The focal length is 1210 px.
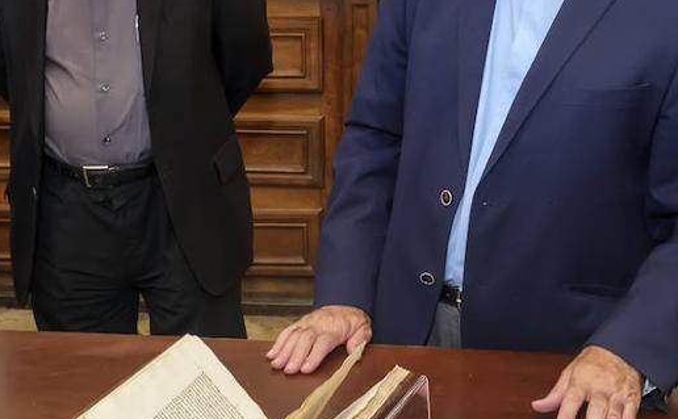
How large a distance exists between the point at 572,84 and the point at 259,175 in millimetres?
2520

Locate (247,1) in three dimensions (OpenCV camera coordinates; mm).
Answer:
(-219, -498, 2865)

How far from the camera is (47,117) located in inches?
107

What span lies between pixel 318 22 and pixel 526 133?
2306 millimetres

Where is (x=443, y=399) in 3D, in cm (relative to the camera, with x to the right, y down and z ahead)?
(14, 25, 163)

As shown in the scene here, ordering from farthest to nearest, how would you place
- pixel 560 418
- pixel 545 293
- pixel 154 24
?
1. pixel 154 24
2. pixel 545 293
3. pixel 560 418

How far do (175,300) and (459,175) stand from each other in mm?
1141

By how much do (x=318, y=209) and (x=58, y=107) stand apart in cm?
170

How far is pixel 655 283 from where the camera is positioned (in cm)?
170

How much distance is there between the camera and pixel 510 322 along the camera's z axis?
75.9 inches

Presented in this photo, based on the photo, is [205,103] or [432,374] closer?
[432,374]

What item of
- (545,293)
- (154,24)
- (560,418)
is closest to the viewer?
(560,418)

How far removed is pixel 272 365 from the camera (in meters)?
1.71

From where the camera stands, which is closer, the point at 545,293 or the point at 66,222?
the point at 545,293

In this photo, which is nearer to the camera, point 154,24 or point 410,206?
point 410,206

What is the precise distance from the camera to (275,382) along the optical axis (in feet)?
5.49

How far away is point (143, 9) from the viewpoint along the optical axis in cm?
267

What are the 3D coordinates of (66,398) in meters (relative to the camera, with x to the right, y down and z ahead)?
(-0.37, 0.25, 1.63)

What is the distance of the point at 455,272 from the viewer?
6.42ft

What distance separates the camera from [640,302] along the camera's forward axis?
1676 mm

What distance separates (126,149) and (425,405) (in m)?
1.32

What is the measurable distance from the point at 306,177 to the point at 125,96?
1599mm

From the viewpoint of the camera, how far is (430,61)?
6.39 ft
